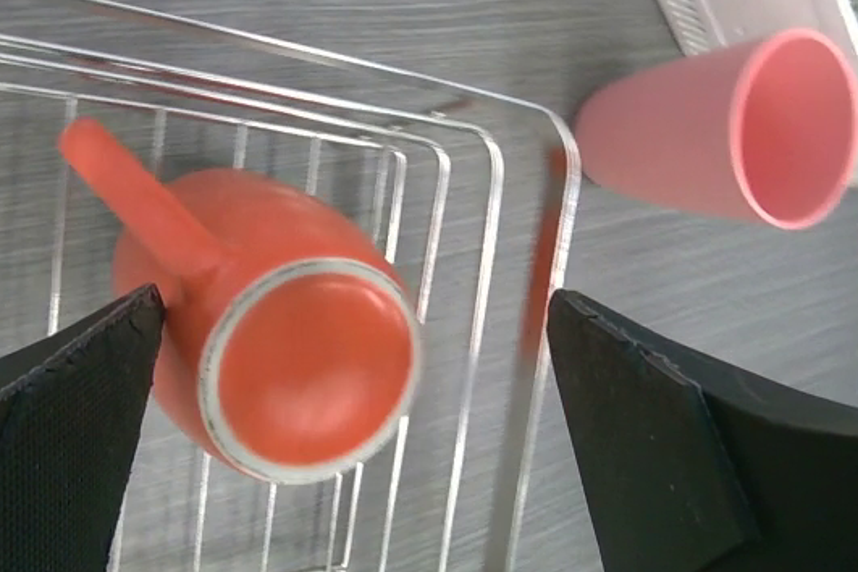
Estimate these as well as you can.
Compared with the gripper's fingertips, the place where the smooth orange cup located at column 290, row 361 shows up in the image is lower.
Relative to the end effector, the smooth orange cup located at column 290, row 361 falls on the left.
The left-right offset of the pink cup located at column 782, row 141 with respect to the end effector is 18.7 cm right.
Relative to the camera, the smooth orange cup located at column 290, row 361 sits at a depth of 14.8 cm.
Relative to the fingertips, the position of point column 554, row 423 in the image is lower.
